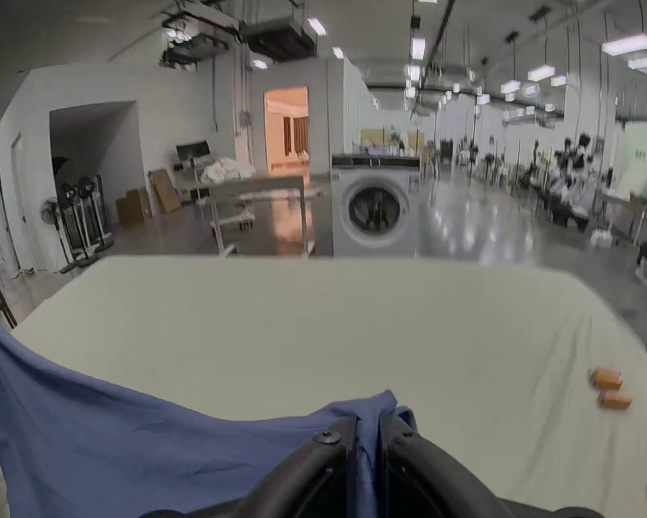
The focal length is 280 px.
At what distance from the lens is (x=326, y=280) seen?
742 millimetres

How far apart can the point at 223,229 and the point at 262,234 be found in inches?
24.02

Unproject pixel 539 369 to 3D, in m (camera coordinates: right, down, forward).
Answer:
(0.380, 0.189, 0.365)

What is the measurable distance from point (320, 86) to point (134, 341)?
6.84 m

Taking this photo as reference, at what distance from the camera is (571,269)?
6.471 ft

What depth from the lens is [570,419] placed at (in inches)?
10.08

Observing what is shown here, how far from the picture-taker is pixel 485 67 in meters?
5.75

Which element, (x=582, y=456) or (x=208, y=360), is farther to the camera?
(x=208, y=360)

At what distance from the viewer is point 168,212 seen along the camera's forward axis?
5.17 m

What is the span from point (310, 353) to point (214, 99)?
715.3 centimetres

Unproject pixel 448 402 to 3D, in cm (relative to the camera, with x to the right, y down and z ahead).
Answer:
(18.2, 21.2, 34.7)

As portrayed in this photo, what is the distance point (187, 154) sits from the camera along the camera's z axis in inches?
210.58

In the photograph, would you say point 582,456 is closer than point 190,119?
Yes

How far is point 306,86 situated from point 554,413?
7.21 m

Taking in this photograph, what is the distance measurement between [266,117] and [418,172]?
19.765 ft

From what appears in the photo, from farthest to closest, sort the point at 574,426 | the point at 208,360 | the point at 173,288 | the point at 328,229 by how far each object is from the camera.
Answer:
the point at 328,229 → the point at 173,288 → the point at 208,360 → the point at 574,426

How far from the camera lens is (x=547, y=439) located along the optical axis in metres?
0.24

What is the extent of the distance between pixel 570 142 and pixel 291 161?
639.7 cm

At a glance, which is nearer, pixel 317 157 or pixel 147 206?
pixel 147 206

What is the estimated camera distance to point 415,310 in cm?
57.7

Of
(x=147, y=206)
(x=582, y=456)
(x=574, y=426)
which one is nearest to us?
(x=582, y=456)

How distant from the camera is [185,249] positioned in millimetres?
2954

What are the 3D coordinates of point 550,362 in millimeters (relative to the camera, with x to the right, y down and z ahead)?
(419, 184, 373)
